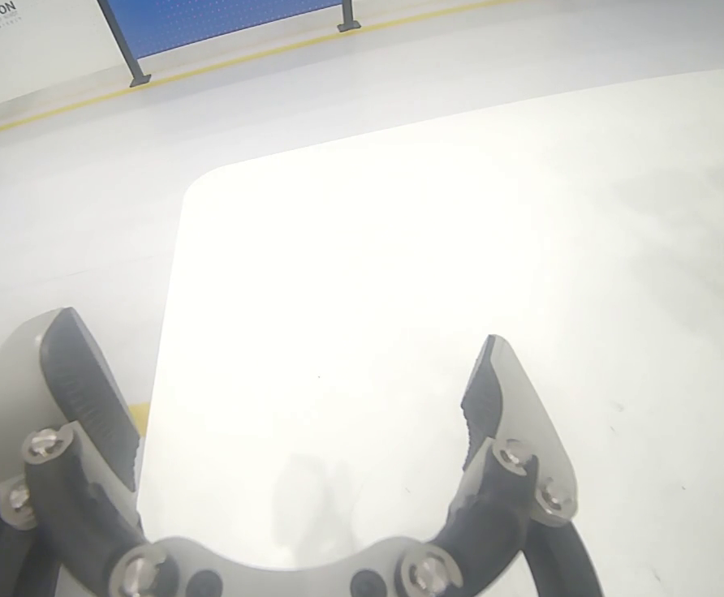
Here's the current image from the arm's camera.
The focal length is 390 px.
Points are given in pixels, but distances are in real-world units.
Compute the norm of the vector from pixel (437, 345) to pixel (107, 44). A rough figure will do.

316 centimetres

How far away from the viewer does pixel (325, 139) sit? A rough figure will do.

179 centimetres

Camera-to-pixel (130, 79) range? A rough figure will do.

250 centimetres

How far is pixel (134, 204) from pixel (325, 139)? A rough figure will do.

92 centimetres

